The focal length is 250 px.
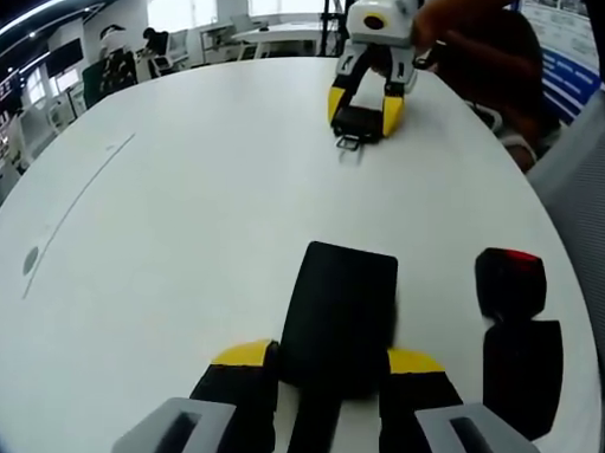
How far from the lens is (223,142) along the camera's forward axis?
27.3cm

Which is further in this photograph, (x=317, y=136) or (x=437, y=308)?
(x=317, y=136)

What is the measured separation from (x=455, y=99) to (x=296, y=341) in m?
0.504

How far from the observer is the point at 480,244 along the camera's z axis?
165 mm

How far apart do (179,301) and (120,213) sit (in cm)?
13.6

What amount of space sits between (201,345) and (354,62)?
1.065 feet

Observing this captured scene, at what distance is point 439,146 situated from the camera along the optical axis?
257 mm

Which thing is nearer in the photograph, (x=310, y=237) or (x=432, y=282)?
(x=432, y=282)

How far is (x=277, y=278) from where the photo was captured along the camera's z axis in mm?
158

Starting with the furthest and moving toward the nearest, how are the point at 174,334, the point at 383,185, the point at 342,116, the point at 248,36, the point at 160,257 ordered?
1. the point at 248,36
2. the point at 342,116
3. the point at 383,185
4. the point at 160,257
5. the point at 174,334

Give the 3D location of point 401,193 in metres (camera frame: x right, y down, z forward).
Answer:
(0.086, -0.029, 0.205)

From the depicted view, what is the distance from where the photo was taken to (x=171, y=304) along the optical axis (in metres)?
0.147

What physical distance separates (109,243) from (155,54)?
3.892 m

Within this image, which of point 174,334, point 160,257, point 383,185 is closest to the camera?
point 174,334

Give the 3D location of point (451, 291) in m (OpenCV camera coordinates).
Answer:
(0.099, 0.044, 0.143)

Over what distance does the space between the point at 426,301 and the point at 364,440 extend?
0.095 meters

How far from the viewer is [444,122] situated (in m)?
0.302

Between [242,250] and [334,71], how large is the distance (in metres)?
0.465

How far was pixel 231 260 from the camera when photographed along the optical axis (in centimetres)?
16.8

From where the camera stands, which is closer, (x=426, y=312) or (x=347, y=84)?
(x=426, y=312)

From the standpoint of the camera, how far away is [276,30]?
1.377 meters

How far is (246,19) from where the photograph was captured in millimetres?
1776

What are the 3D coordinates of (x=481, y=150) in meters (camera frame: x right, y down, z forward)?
(0.231, -0.101, 0.255)
